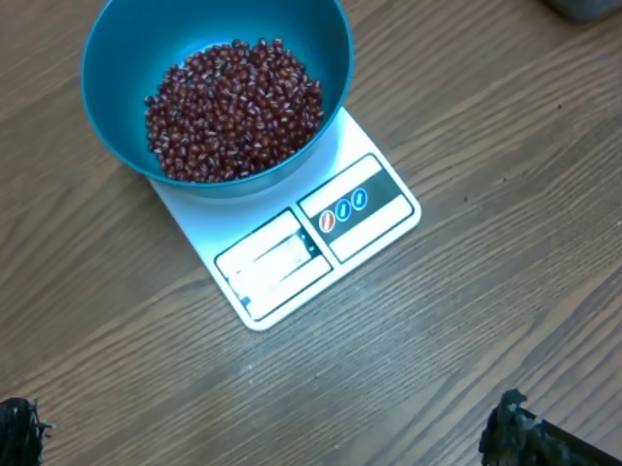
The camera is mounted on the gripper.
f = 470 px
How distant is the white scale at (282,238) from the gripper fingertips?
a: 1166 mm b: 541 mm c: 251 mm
c
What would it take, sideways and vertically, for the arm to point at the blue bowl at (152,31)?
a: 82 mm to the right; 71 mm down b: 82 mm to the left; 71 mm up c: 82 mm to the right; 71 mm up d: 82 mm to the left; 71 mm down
b
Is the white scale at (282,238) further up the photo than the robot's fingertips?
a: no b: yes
b
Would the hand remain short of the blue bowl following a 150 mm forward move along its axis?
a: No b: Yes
b
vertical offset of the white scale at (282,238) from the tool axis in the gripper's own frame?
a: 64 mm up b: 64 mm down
b
